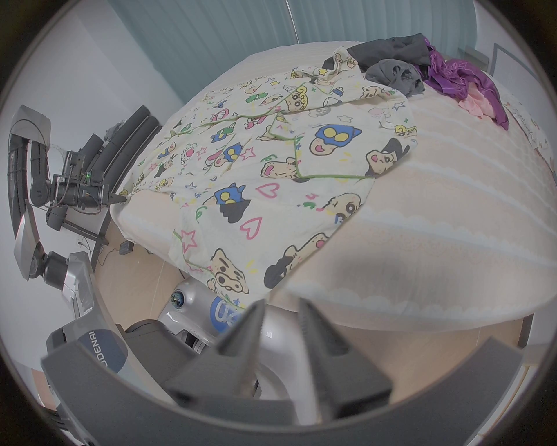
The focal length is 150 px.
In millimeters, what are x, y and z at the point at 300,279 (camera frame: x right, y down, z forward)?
(19, 48, 123)

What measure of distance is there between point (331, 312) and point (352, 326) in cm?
2.7

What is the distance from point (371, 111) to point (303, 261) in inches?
9.88

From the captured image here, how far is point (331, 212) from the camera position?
0.134 metres

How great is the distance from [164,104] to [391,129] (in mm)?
2429

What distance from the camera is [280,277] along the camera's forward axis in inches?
4.71

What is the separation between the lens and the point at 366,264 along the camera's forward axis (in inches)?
4.40

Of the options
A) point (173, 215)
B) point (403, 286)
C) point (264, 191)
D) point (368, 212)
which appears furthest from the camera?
point (173, 215)

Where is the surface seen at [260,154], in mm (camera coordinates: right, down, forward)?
(-24, -92, 189)

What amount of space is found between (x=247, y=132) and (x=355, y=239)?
0.226 meters

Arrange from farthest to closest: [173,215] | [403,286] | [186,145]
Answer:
[186,145]
[173,215]
[403,286]

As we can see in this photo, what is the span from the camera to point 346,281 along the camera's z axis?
0.112m

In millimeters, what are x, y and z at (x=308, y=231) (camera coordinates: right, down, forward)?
(27, 8, 133)

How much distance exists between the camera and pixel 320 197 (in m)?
0.142

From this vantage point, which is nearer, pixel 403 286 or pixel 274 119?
pixel 403 286

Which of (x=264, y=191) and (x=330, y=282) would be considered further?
(x=264, y=191)

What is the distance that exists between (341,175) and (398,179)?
64 millimetres

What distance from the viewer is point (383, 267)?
10.7 cm

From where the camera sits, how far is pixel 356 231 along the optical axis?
0.405ft

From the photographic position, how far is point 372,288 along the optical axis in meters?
0.104

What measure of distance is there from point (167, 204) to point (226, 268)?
164mm

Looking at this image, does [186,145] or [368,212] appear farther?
[186,145]

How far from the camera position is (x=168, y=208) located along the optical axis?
20.2 cm
